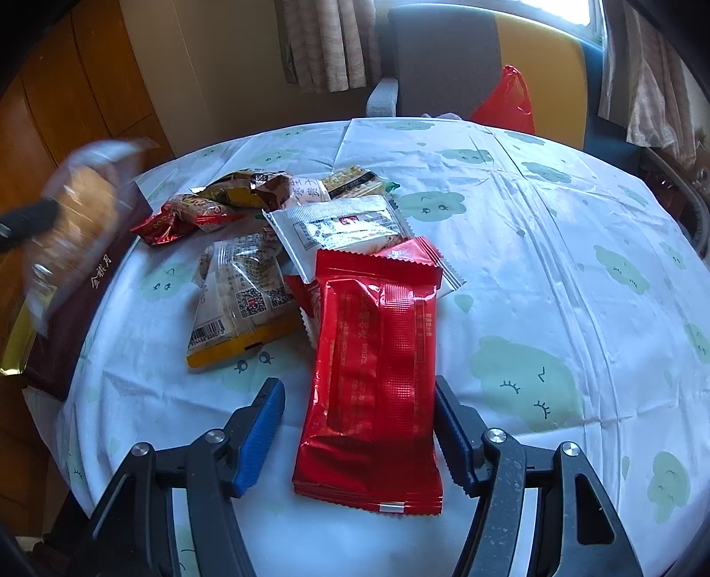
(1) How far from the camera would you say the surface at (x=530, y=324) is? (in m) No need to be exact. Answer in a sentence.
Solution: The distance from the camera to the surface at (x=530, y=324) is 0.13 m.
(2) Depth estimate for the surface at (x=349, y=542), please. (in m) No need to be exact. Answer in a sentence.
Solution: The z-distance from the camera to the surface at (x=349, y=542) is 0.08 m.
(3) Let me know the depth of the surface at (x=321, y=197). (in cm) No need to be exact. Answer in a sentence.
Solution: The camera is separated from the surface at (x=321, y=197) by 16 cm.
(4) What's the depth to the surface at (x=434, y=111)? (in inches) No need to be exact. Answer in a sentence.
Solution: The distance from the camera to the surface at (x=434, y=111) is 29 in.
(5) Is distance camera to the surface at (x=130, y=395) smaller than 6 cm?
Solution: No.
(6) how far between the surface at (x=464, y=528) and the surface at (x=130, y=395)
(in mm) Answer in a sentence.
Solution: In the real scene, the surface at (x=464, y=528) and the surface at (x=130, y=395) are separated by 206 mm, point to point.
